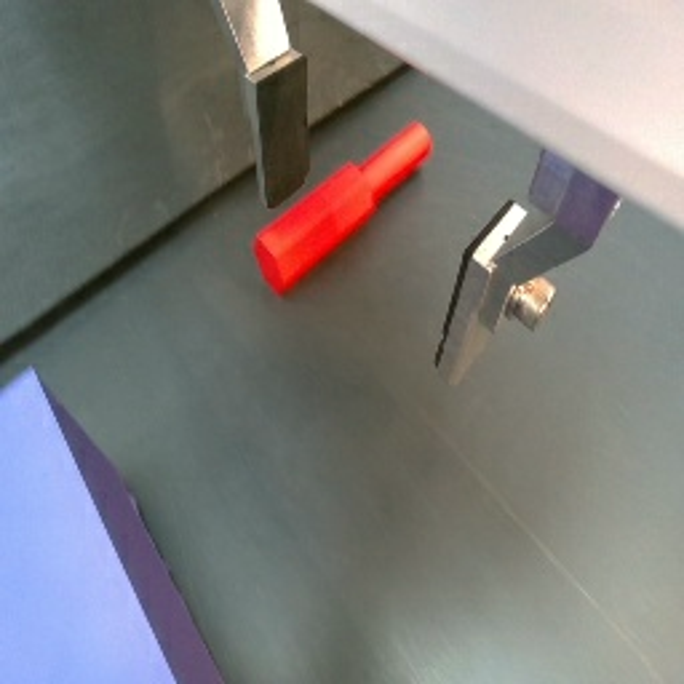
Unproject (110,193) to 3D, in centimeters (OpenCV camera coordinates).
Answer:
(-9.9, -5.0, 18.5)

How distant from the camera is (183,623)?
11.2 cm

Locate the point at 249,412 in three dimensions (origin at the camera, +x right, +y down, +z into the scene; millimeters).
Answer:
(-33, 20, 163)

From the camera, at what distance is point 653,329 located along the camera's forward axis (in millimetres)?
177

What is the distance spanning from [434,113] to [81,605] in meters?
0.24

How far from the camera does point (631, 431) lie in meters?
0.16

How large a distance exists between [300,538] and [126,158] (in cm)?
14.6

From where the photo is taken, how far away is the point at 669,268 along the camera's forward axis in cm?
19.1

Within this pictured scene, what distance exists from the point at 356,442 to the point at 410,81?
0.19 meters

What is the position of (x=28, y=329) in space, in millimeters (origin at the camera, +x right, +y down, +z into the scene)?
(-135, -5, 183)

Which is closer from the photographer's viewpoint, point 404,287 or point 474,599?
point 474,599

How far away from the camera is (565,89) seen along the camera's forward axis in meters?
0.06

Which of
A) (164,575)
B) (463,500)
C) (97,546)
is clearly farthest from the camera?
(463,500)

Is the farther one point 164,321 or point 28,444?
point 164,321

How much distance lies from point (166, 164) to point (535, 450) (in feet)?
0.60

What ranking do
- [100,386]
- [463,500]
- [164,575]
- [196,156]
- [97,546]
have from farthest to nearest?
1. [196,156]
2. [100,386]
3. [463,500]
4. [164,575]
5. [97,546]

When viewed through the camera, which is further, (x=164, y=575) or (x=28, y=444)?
(x=164, y=575)

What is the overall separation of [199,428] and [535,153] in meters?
0.20

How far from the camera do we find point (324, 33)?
0.23 m

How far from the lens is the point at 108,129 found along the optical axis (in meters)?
0.18

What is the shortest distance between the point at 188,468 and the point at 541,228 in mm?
128

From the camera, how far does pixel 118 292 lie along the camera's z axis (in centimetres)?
19.1

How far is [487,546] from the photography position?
140 mm
